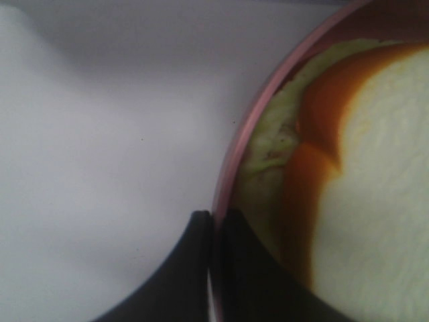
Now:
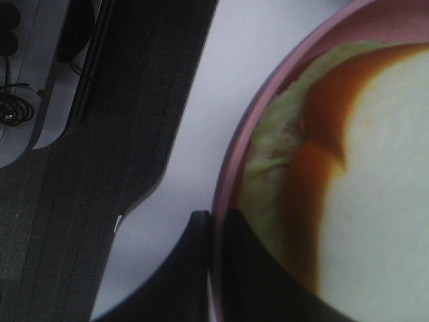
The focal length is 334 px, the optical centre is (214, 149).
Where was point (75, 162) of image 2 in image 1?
out of view
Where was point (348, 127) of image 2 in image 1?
moved
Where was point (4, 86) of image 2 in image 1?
out of view
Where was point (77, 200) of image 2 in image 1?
out of view
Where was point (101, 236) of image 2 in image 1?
out of view
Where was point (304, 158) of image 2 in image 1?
moved
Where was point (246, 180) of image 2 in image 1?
moved
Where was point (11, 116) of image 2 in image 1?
out of view
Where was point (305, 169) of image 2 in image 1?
moved
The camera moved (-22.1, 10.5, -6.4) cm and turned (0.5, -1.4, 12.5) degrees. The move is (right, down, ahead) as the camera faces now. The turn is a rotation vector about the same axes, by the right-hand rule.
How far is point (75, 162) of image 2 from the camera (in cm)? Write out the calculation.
Same point in image 1: out of view, so can't triangulate
Estimated depth ≈ 92.8 cm
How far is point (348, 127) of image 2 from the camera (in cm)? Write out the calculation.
Same point in image 1: it moved, so can't triangulate
Estimated depth ≈ 10.5 cm
